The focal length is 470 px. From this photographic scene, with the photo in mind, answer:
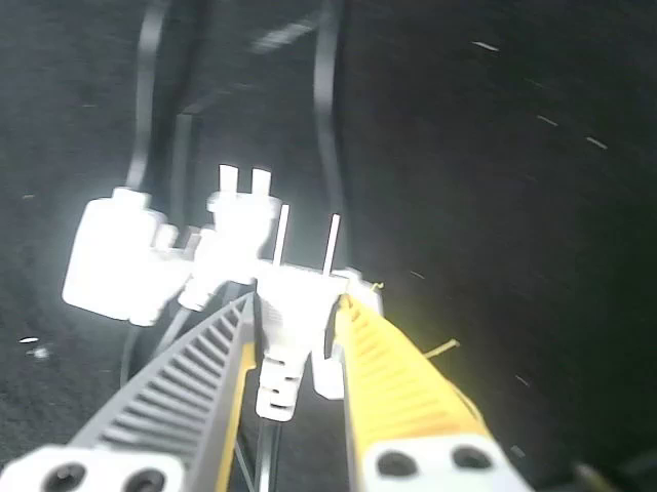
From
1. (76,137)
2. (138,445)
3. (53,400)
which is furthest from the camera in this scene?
(53,400)

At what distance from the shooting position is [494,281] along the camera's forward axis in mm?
207

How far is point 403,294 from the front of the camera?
21.2cm

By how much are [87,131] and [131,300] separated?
0.079 m

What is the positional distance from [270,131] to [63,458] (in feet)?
0.503

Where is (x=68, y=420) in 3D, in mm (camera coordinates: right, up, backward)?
(-130, -95, -245)

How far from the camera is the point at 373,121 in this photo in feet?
0.645

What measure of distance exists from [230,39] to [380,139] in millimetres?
75

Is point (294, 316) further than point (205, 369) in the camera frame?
Yes

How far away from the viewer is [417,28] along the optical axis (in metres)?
0.187

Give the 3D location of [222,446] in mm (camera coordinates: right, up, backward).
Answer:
(-18, -39, -88)

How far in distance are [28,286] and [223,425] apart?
186 millimetres

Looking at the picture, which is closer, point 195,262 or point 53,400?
point 195,262

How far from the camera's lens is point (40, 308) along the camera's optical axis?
23.1 centimetres

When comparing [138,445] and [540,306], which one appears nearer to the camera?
[138,445]

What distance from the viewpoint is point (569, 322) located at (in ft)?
0.683

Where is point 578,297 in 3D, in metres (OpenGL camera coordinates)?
(0.115, -0.026, -0.206)

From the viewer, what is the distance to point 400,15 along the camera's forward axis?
187 millimetres

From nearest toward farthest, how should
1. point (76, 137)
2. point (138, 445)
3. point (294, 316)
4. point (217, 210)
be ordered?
1. point (138, 445)
2. point (294, 316)
3. point (217, 210)
4. point (76, 137)

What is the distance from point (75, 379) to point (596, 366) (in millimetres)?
251

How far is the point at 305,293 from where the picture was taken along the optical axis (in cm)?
13.9

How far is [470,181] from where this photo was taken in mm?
199

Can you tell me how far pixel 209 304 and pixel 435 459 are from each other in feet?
0.525
